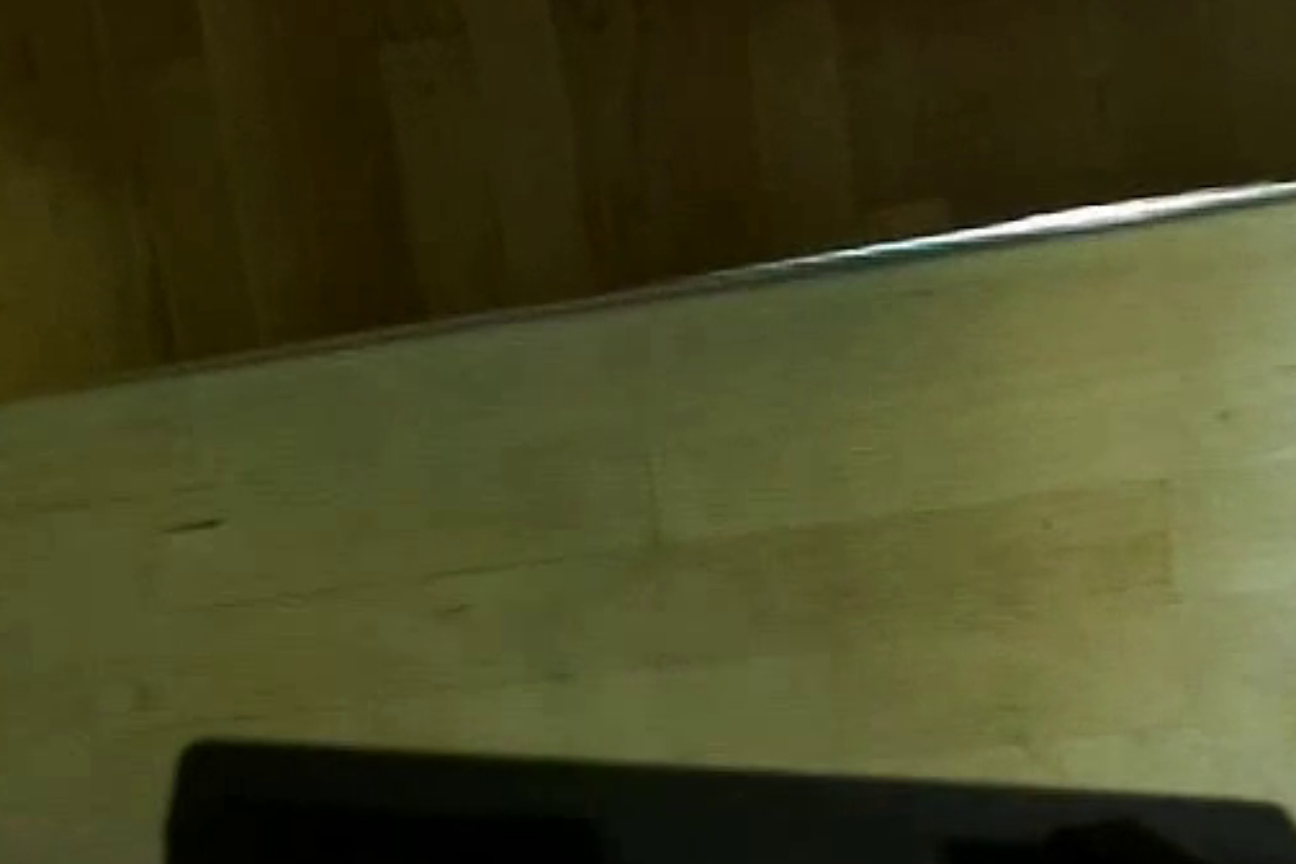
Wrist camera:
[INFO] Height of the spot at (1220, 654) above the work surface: 0.0 centimeters
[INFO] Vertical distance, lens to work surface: 35.5 centimeters
